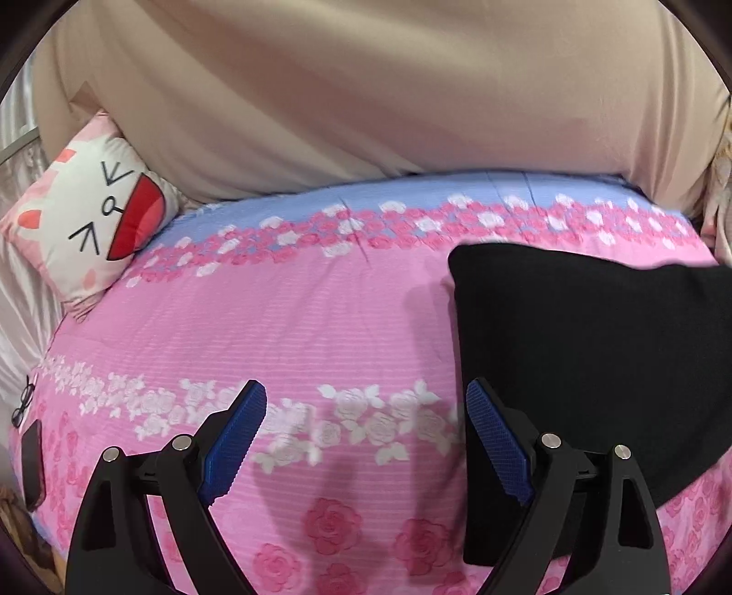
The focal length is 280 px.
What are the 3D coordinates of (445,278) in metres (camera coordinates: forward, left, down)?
(0.275, -0.078, -0.028)

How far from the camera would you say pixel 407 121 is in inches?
12.79

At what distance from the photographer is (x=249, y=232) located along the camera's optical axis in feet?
1.348

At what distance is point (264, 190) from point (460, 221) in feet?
1.176

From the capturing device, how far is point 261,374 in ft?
0.730

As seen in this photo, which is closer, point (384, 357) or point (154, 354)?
point (384, 357)

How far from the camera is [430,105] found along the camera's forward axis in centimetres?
29.4

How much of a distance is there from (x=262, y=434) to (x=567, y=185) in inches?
22.71

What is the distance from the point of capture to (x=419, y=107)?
0.981ft

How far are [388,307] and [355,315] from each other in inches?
1.21

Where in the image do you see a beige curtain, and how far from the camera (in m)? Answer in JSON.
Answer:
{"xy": [366, 101], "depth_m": 0.301}

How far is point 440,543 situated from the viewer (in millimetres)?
118

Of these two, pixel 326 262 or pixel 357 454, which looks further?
pixel 326 262

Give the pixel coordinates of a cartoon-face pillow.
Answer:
(92, 220)

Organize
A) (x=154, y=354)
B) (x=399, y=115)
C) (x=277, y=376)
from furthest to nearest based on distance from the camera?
(x=399, y=115)
(x=154, y=354)
(x=277, y=376)

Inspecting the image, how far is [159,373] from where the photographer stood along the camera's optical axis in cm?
23.3

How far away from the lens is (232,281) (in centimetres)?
32.5

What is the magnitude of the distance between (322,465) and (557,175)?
0.570 m

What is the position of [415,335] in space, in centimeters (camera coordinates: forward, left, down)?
(23.1, -3.9, 2.3)
